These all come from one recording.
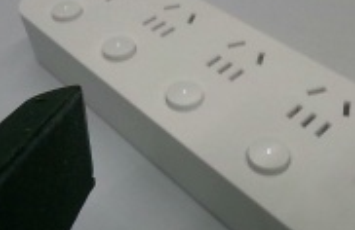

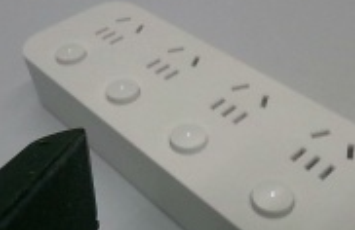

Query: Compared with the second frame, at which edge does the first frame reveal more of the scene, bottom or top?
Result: bottom
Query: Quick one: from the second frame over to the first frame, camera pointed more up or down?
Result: down
